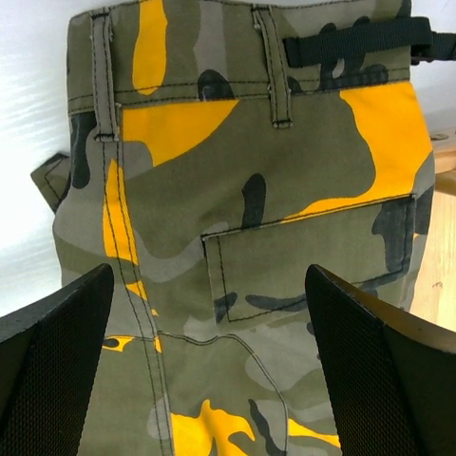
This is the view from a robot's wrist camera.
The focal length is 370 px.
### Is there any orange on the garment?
Yes, the garment has orange patches.

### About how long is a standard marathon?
About 42 kilometres

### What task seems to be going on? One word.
Folding

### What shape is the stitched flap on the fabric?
The stitched flap is roughly rectangular.

### Would moving the gripper 0.9 inches in its pointing direction leave it still before the trousers located at 273,190? Format: JSON
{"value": true}

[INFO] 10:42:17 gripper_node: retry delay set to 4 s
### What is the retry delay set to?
4 s

